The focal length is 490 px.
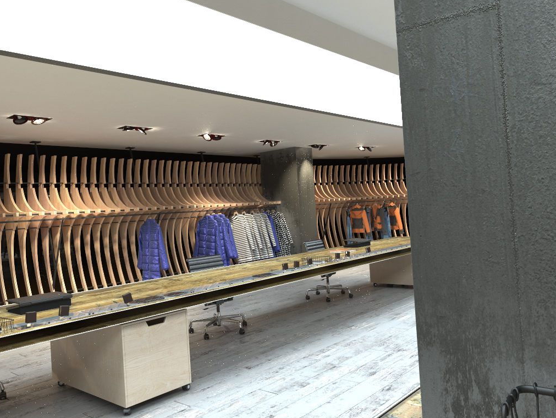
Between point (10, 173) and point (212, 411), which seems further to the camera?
point (10, 173)

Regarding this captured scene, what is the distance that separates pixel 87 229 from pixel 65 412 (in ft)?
18.3

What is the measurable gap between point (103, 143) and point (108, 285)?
10.4 feet

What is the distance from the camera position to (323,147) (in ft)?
38.5

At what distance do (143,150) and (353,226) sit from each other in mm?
6189

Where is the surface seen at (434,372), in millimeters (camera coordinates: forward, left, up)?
(999, -318, -333)

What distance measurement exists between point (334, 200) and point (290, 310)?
668 centimetres

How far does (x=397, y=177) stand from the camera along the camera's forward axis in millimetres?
23562

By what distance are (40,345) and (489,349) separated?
18.6ft

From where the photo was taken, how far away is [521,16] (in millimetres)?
862

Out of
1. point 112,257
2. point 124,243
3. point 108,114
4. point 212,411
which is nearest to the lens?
point 212,411

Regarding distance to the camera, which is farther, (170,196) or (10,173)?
(10,173)

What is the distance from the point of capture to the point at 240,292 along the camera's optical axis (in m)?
4.18

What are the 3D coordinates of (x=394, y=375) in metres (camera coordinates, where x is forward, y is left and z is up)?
(3.84, -0.91, -1.30)

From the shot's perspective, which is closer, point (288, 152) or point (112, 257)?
point (288, 152)

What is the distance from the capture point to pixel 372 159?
16991 mm

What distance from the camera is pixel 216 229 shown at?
32.1 ft

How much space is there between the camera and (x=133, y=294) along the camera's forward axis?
389 centimetres

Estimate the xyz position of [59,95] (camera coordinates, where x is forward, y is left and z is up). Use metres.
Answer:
(5.39, 2.42, 1.26)

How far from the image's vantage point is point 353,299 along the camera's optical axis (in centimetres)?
704

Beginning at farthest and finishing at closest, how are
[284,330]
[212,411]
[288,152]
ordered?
[288,152]
[284,330]
[212,411]

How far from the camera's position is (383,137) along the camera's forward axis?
10.6m

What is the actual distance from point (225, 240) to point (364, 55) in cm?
630
